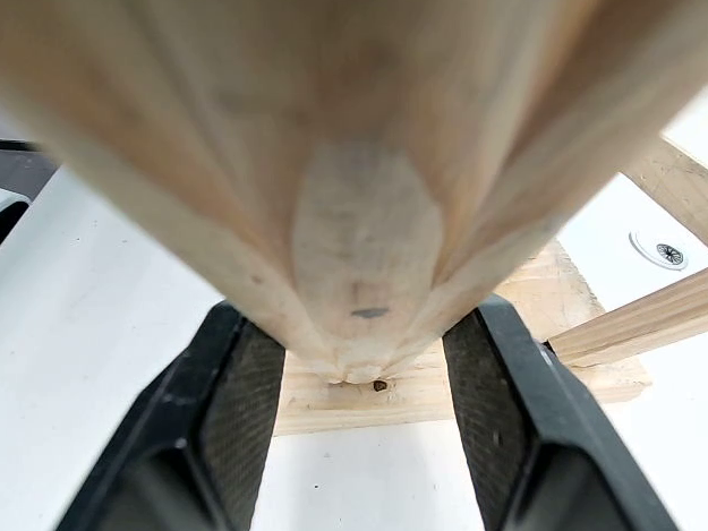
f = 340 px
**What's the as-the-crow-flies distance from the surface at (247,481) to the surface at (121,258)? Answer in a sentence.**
The Euclidean distance from the surface at (247,481) to the surface at (121,258) measures 9.2 in.

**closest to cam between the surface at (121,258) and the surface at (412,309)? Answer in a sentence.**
From the camera's viewpoint, the closer of the surface at (121,258) and the surface at (412,309) is the surface at (412,309).

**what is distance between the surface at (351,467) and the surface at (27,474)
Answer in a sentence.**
The direct distance between the surface at (351,467) and the surface at (27,474) works out to 6.0 in.

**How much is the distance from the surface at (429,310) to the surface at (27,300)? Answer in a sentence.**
From the surface at (429,310) to the surface at (27,300) it is 10.4 in.

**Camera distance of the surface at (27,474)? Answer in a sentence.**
Relative to the camera, the surface at (27,474) sits at a depth of 6.1 in.

